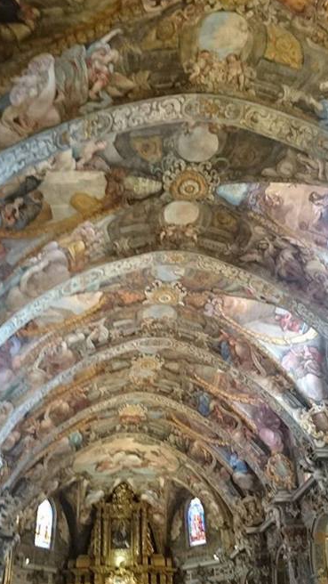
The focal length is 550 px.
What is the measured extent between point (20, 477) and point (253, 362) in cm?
1021

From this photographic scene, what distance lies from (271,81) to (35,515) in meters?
24.3

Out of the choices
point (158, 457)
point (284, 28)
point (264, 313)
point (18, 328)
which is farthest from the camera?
point (158, 457)

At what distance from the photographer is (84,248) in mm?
11721

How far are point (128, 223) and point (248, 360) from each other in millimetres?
6410

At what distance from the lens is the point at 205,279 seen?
13.8m

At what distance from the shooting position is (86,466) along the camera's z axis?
91.6 ft

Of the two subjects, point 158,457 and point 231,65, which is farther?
point 158,457

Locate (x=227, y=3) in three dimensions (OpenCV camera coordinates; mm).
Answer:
(894, -4075, 8165)

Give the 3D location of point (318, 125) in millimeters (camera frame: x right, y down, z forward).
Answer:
(2481, -2646, 9100)

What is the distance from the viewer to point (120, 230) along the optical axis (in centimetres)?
1182

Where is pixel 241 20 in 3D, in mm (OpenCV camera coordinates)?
(1126, -3941, 8373)

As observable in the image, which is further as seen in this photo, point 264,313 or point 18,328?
point 264,313

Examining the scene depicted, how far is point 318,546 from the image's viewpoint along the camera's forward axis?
16.8m

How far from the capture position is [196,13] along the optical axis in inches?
325

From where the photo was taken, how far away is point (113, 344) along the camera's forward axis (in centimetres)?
1618

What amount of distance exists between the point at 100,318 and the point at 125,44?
773cm

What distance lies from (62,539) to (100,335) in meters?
18.0

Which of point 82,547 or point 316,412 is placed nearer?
point 316,412

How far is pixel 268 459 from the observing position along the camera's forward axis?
18.7 m

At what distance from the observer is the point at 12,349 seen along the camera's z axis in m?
13.9

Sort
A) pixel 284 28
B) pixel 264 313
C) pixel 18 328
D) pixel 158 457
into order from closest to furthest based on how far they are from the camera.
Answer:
pixel 284 28 < pixel 18 328 < pixel 264 313 < pixel 158 457

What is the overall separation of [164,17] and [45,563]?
2636 cm
